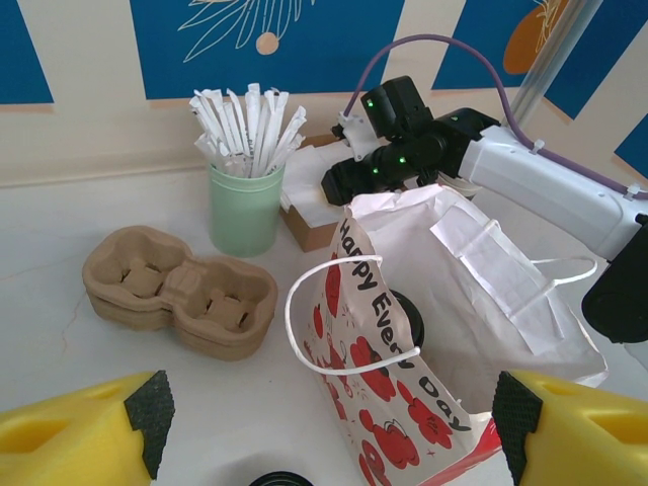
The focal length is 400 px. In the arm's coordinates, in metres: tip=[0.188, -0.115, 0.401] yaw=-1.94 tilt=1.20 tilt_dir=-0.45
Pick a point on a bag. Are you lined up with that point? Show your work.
Bag: at (412, 405)
Going straight down, the gripper lands: below the image
Gap right in the image ≈ 0.099 m
Gap up in the image ≈ 0.073 m
Image right, in the arm's axes = (cos(yaw), sin(yaw)) = (cos(-1.94), sin(-1.94)) = (-0.361, -0.933)
Image up, in the arm's axes = (-sin(yaw), cos(yaw)) = (0.933, -0.361)
Move = gap right · image right + gap up · image up = 0.099 · (-0.361, -0.933) + 0.073 · (0.933, -0.361) = (0.032, -0.119) m
Goal = tip + move = (0.188, -0.115) + (0.032, -0.119) = (0.220, -0.234) m
Length of the move = √(0.032² + (-0.119)²) = 0.123 m
Lined up (within 0.02 m)? 0.123 ≥ 0.02, so no
